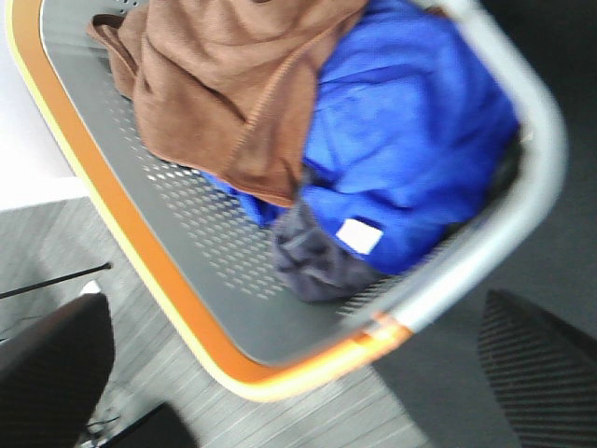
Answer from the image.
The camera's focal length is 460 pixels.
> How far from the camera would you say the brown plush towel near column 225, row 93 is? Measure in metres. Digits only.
0.391
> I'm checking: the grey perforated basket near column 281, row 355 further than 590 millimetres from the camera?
No
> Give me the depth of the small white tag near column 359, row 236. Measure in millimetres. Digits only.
360
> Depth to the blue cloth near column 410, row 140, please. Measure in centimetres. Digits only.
31.6
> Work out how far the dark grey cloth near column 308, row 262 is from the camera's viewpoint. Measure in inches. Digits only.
15.2
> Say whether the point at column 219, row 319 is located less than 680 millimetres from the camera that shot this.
Yes
